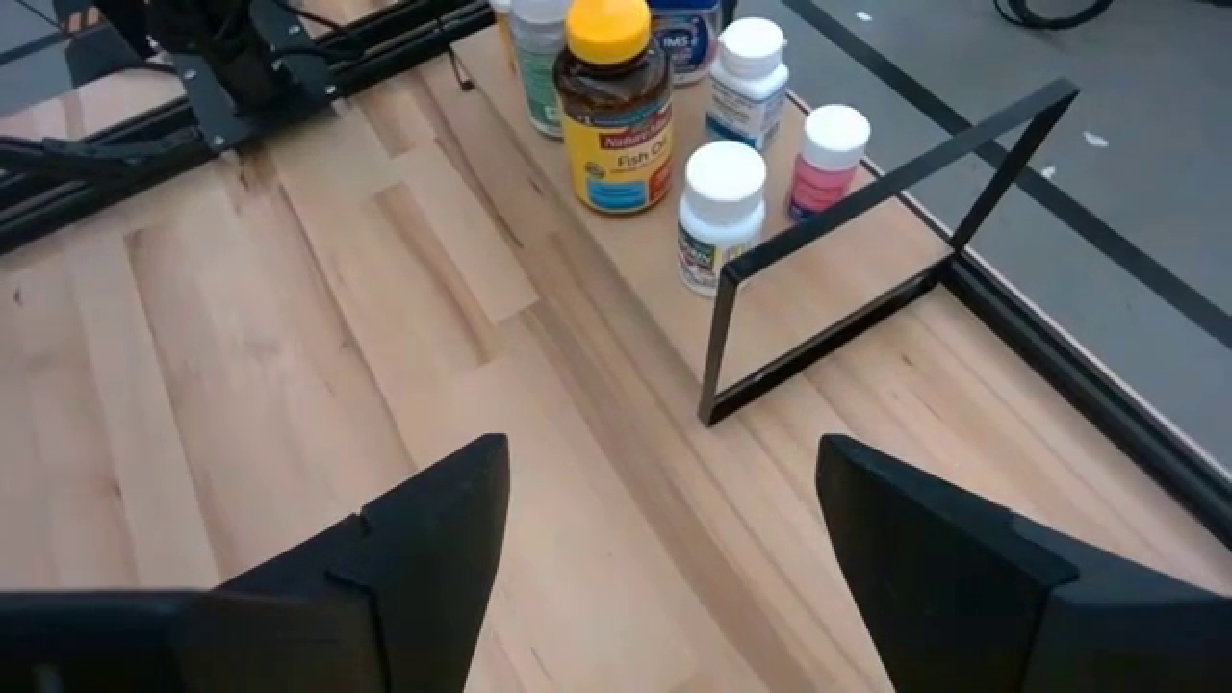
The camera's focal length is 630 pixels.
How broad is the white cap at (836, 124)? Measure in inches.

1.4 in.

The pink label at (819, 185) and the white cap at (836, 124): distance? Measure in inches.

1.5 in.

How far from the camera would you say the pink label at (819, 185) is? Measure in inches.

15.5 in.

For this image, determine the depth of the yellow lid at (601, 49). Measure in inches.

13.5 in.

